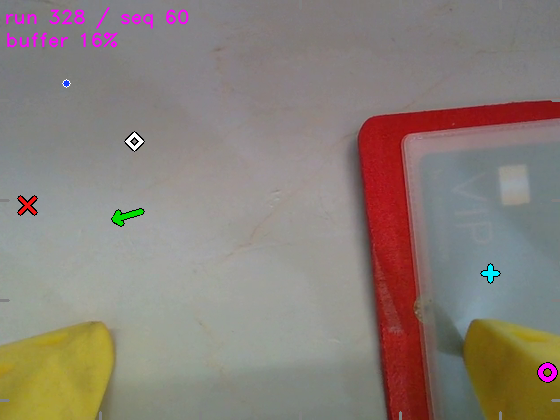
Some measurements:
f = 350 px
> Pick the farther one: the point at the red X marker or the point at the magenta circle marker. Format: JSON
{"value": "point at the red X marker"}
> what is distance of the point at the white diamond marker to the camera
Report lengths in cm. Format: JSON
{"value_cm": 10.0}
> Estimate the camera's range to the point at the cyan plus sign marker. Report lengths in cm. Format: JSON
{"value_cm": 10.0}
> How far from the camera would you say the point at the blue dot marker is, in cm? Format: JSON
{"value_cm": 10.1}
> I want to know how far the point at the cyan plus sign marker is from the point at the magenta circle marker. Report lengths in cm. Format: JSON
{"value_cm": 3.9}
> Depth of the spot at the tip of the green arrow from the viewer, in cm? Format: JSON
{"value_cm": 9.8}
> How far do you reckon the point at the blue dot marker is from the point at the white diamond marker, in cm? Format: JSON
{"value_cm": 2.7}
